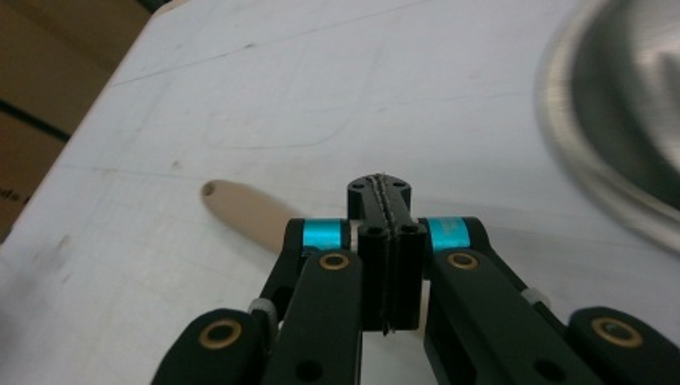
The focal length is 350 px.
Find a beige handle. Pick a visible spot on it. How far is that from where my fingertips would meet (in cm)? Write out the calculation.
Where the fingertips would meet: pixel (368, 211), depth: about 11.2 cm
Beige handle: pixel (249, 210), depth: about 18.6 cm
Ahead = object depth - fingertip depth = 18.6 - 11.2 = 7.4 cm
Right of the fingertips: about -5.7 cm
Down from the fingertips: about 0.4 cm
Straight-line distance = sqrt(ahead^2 + right^2 + down^2) = sqrt(7.4^2 + (-5.7)^2 + 0.4^2) = 9.3 cm
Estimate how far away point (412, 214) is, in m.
0.143
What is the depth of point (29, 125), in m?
1.510
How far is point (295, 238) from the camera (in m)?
0.084
